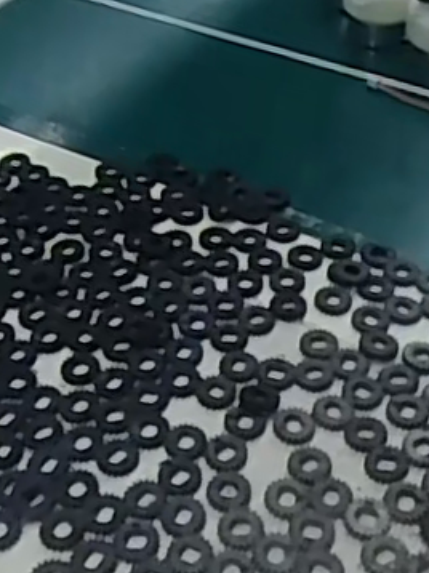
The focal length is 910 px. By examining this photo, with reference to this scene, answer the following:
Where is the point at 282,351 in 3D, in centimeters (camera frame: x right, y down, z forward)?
(1.9, 1.8, 25.0)

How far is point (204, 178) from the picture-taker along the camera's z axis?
0.305 m

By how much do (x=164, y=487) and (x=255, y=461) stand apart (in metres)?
0.023

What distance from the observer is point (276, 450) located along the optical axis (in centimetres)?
22.6

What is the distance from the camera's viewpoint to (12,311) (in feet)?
0.860

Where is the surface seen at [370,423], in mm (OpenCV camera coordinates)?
(40, 35, 230)

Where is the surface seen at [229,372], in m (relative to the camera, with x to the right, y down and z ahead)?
(0.004, 0.023, 0.244)

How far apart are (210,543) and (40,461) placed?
48mm

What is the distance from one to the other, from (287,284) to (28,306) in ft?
0.249

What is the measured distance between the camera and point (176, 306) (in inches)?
10.31

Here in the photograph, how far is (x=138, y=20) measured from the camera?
0.389 meters

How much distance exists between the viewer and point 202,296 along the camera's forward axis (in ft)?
0.867

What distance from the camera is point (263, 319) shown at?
0.257 meters

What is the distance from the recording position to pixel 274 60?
365 millimetres

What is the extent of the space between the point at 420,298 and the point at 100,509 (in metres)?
0.109

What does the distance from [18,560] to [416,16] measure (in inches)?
9.50

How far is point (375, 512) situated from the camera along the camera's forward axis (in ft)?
0.693
